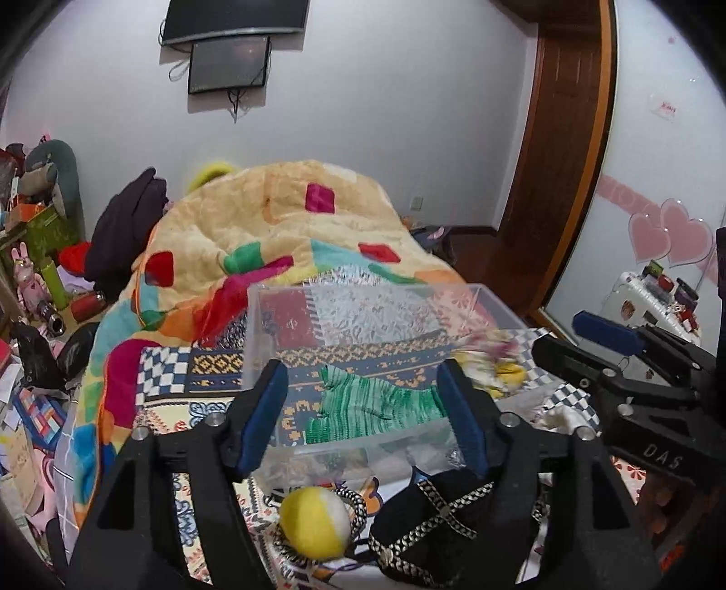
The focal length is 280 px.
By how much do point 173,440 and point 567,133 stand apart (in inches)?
87.09

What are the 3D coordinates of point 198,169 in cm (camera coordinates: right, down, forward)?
(-87.5, -65.3, 117.5)

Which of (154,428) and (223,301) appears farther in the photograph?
(223,301)

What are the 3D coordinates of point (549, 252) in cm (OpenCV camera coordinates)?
(133.1, -29.3, 167.9)

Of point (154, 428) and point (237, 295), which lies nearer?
point (154, 428)

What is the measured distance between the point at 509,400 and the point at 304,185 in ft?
2.300

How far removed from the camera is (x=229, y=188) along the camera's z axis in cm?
64.5

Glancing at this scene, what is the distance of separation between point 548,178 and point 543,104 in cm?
59.8

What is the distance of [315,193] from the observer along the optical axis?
0.711 m

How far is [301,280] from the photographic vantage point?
38.6 cm

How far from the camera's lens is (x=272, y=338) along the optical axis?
0.272 m

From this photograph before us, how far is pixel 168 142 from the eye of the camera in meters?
1.012

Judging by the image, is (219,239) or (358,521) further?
(219,239)

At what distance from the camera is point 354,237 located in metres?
0.666

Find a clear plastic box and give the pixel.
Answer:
(381, 317)

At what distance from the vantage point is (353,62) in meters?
1.118

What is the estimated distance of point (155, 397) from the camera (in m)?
0.193

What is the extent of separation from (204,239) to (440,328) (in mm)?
565
